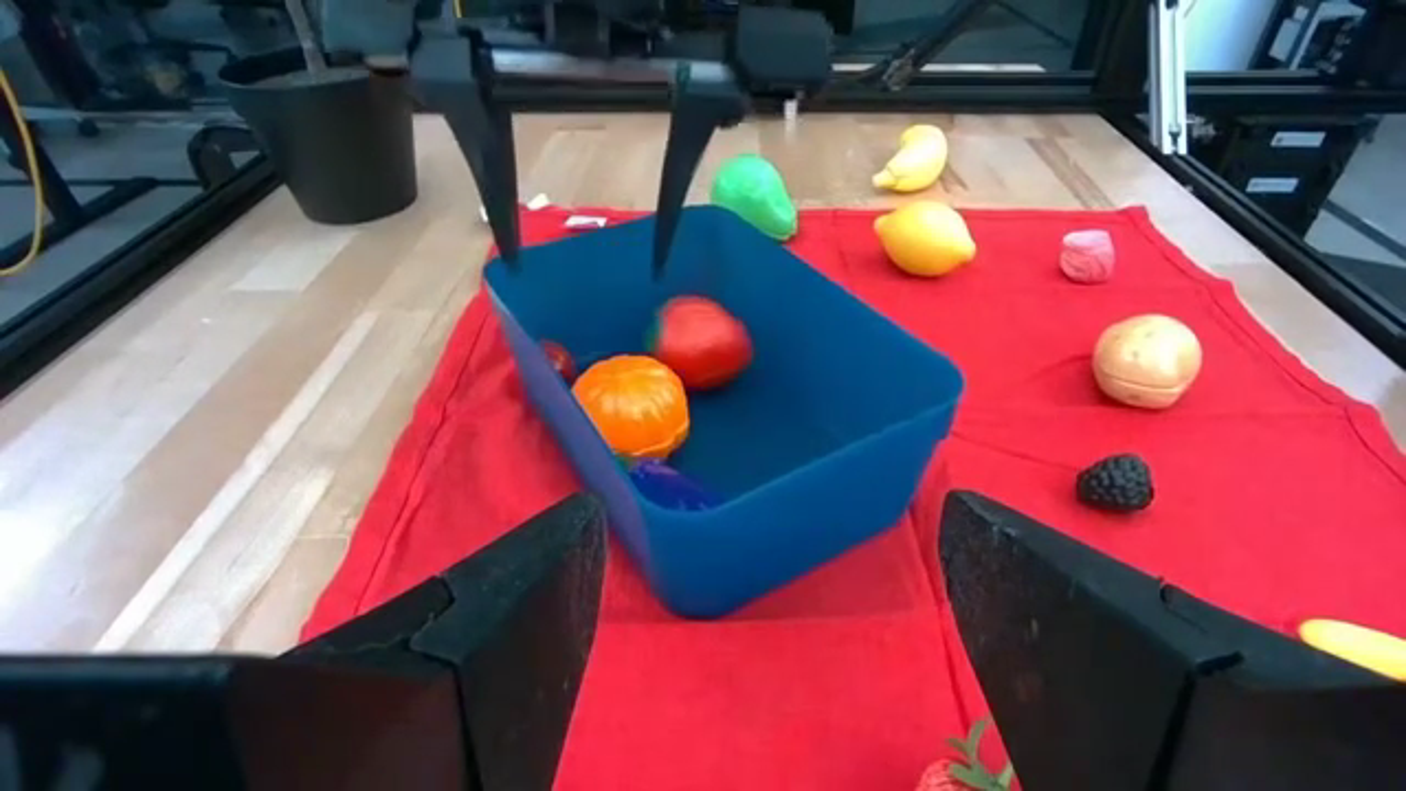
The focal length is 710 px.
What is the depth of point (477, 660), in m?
0.062
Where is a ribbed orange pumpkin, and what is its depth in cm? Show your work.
Location: (627, 392)
Endpoints: (607, 358), (669, 451)
Size in pixels = √((669 − 607)² + (451 − 358)²) = 112 px
Actual size ≈ 4.8 cm
Distance from the camera = focal length × actual size ÷ size in pixels = 710 × 4.8 ÷ 112 = 30.4 cm
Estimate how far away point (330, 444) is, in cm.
31.9
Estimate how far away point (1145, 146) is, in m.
0.610
